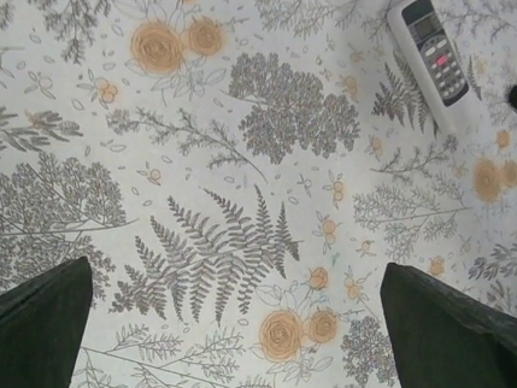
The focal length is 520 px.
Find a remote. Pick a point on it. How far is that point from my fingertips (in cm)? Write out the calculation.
Where the fingertips would meet: at (236, 276), depth ≈ 14.9 cm
Remote: at (424, 42), depth ≈ 48.7 cm
Ahead = object depth − fingertip depth = 48.7 − 14.9 = 33.8 cm
Right of the fingertips ≈ 17.2 cm
Down from the fingertips ≈ -17.8 cm
Distance = √(ahead² + right² + down²) = √(33.8² + 17.2² + (-17.8)²) = 41.9 cm
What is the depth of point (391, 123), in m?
0.48
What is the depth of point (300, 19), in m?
0.44
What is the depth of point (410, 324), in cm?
13.3
